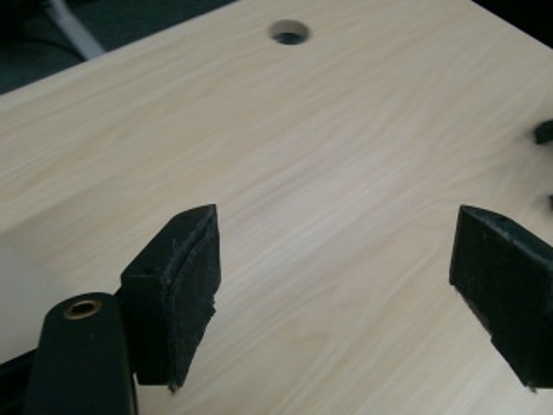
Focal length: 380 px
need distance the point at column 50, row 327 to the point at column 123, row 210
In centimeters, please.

26.8 centimeters

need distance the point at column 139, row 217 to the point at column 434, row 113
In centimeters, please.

30.6 centimeters

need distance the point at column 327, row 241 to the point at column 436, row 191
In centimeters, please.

11.6 centimeters

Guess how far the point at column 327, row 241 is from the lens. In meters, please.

0.304 meters

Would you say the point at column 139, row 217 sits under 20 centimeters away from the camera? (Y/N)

N

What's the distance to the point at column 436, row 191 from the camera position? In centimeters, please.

33.3 centimeters

